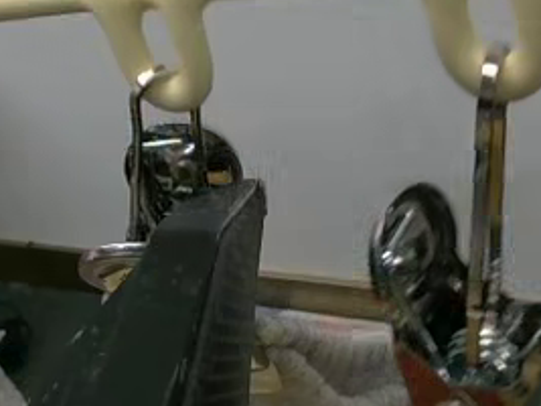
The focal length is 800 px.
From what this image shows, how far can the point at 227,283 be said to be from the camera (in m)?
0.082

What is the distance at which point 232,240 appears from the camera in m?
0.085

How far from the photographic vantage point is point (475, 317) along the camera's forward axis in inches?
4.31

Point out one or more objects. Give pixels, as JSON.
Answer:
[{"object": "empty silver clip", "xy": [469, 392]}]

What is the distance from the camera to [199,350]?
7.0 centimetres

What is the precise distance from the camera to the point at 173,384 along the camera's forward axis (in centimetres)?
6.5

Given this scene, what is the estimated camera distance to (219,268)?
0.080 metres

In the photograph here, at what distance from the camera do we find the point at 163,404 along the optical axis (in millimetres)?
64

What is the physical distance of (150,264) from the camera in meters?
0.079
